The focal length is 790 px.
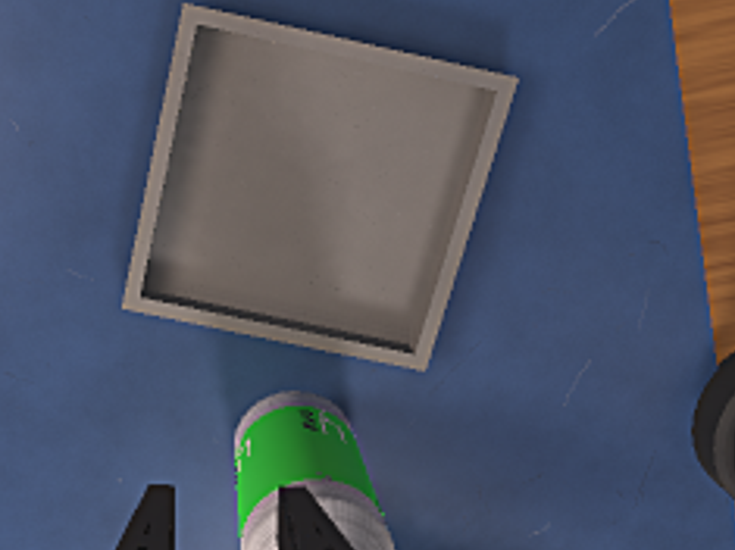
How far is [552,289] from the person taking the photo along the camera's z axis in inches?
15.29

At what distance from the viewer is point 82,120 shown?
321 millimetres

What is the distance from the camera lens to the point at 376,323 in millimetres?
374

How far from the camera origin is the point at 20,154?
32.0cm

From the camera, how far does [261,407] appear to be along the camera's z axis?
14.63 inches

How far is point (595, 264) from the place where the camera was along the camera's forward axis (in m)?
0.39

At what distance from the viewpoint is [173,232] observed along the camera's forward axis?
0.34 metres

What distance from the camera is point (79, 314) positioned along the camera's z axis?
0.35 meters
